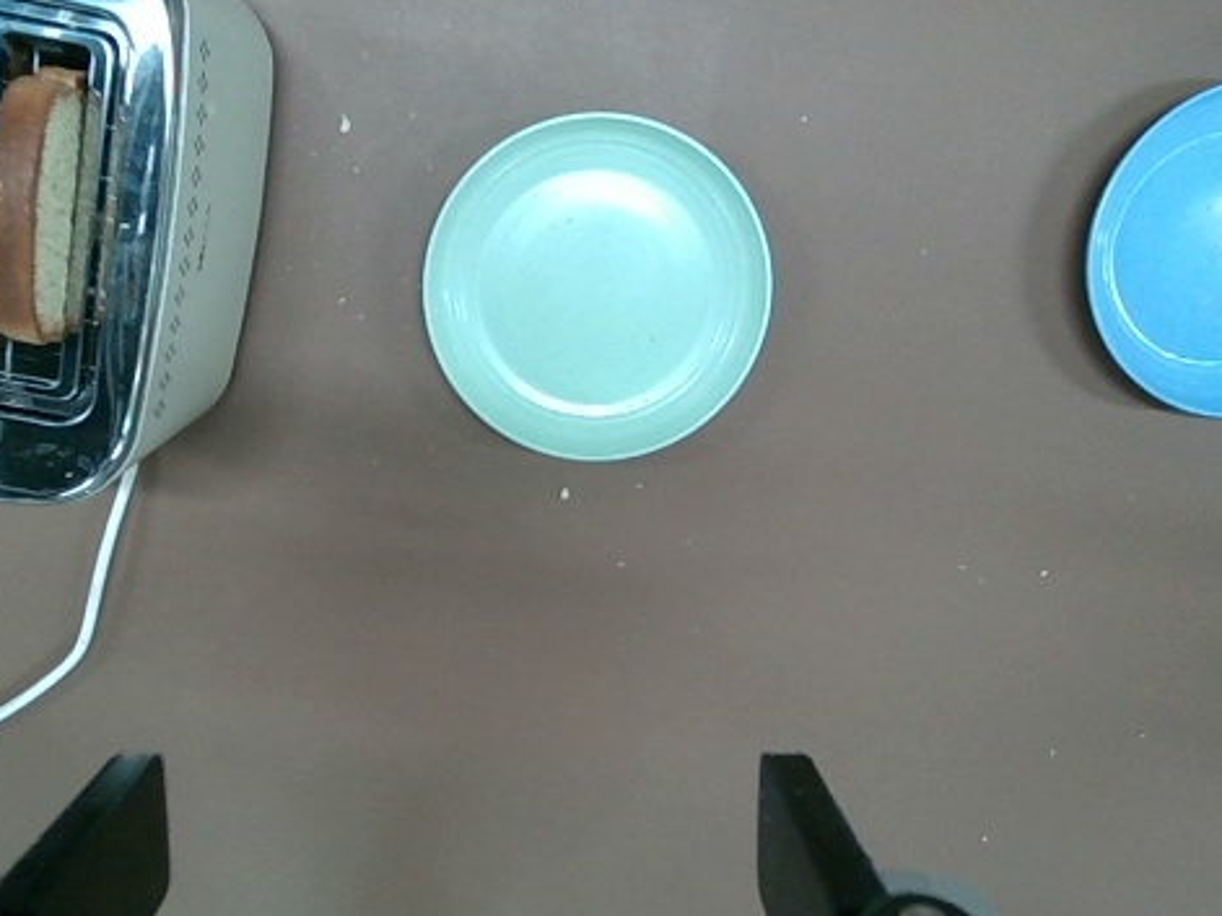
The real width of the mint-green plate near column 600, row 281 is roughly 20 cm.
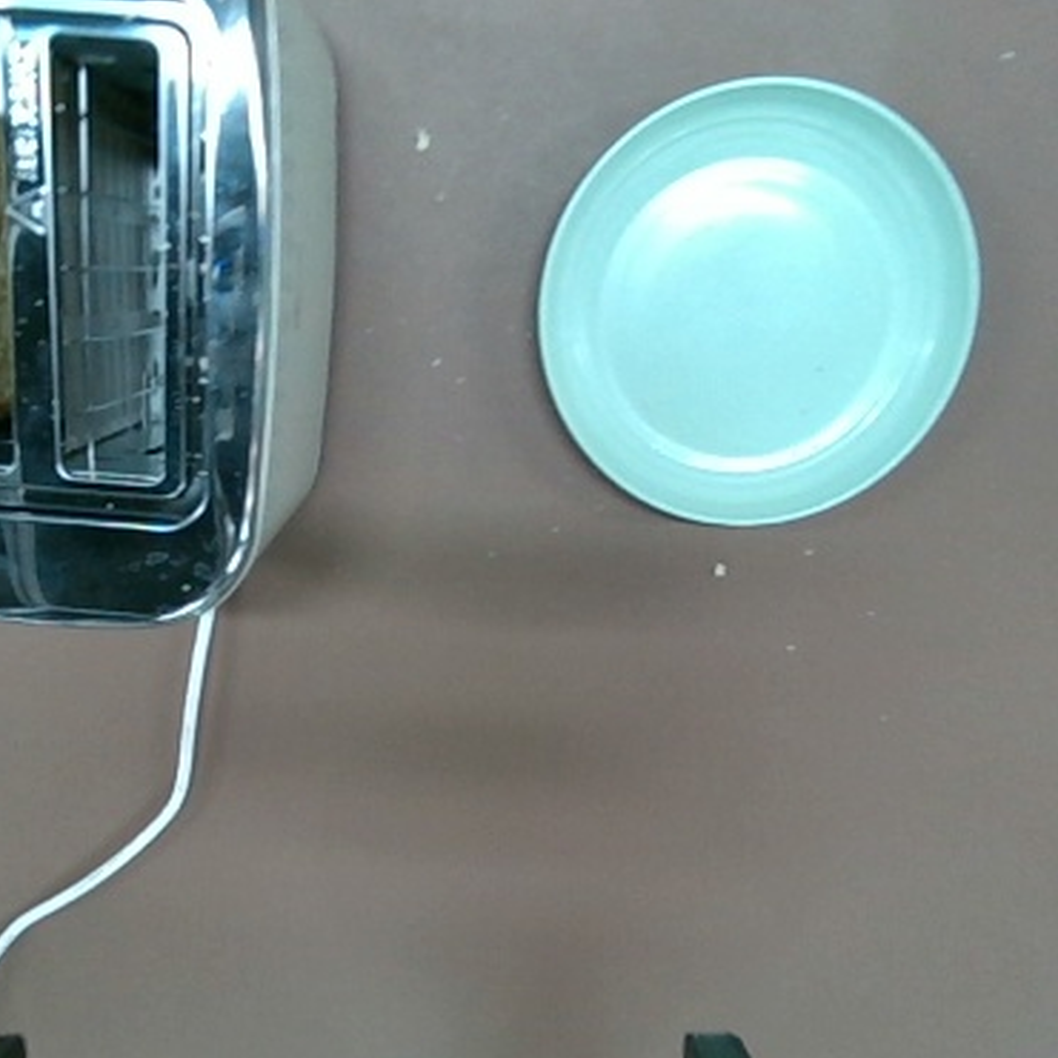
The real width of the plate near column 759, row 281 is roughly 20 cm.
